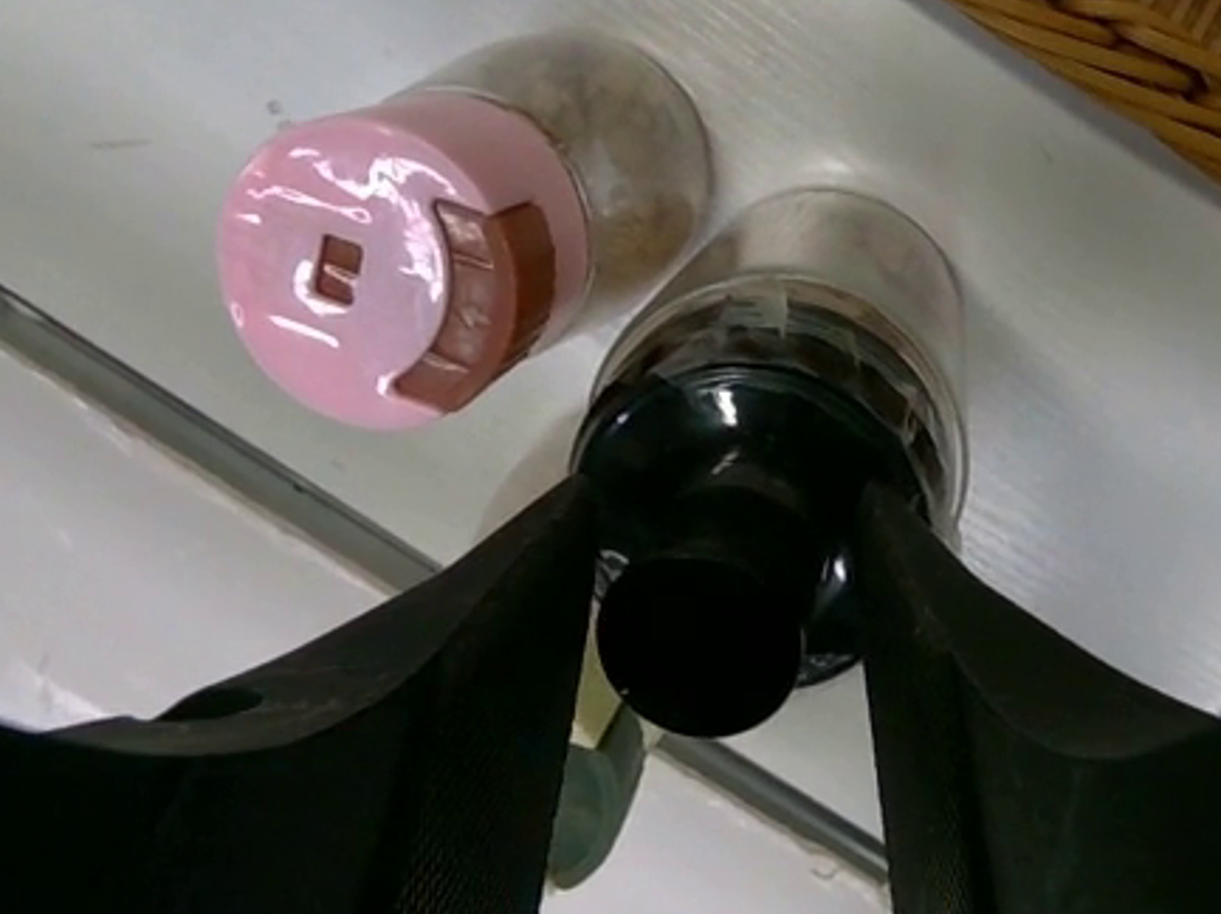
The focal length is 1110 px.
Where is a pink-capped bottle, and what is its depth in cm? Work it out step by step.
Position in the image: (390, 272)
Opposite edges: (413, 88), (523, 360)
Size in pixels = sqrt((523 - 413)^2 + (360 - 88)^2) = 293 px
Real size ≈ 4.5 cm
Depth = focal length * real size / size in pixels = 1110 * 4.5 / 293 = 17.0 cm
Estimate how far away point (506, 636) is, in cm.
10.0
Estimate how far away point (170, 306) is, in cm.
28.2
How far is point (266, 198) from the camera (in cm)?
15.6
